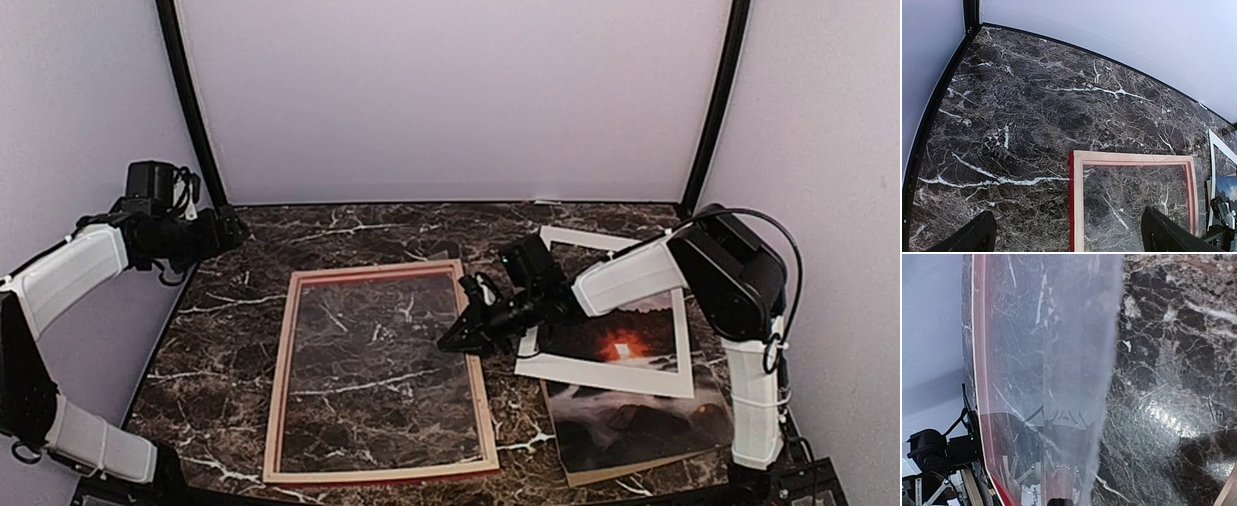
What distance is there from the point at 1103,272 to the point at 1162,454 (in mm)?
85

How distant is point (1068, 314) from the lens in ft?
0.459

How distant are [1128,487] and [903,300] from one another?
60.0 centimetres

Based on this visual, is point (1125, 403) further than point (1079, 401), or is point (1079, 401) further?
point (1079, 401)

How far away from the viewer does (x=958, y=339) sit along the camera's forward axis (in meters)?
0.591

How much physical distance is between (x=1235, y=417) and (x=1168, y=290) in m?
0.049

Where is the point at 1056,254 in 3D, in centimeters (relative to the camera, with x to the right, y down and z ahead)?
(-0.8, -7.7, 14.0)

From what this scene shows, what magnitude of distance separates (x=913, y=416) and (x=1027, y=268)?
2.047 feet

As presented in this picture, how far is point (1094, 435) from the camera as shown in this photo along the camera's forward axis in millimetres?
135

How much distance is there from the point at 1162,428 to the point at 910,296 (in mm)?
601

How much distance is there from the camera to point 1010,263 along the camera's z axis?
209 mm

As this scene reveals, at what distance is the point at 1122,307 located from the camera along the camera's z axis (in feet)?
0.336

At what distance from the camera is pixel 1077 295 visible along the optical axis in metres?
0.130

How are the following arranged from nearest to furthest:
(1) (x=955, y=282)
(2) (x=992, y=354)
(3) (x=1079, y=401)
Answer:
1. (3) (x=1079, y=401)
2. (2) (x=992, y=354)
3. (1) (x=955, y=282)

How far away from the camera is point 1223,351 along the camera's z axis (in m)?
0.067

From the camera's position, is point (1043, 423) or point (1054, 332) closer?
point (1054, 332)

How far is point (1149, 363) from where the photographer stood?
0.095m

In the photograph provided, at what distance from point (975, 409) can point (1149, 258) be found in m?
0.499

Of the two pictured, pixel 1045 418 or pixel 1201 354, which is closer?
pixel 1201 354

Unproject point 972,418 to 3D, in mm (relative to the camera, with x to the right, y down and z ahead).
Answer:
(-227, 90, 549)

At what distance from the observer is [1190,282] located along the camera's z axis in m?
0.073

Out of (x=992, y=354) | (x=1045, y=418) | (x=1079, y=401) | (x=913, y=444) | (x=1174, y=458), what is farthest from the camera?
(x=913, y=444)

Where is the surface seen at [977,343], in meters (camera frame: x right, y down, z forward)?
(-0.139, -0.056, 0.358)
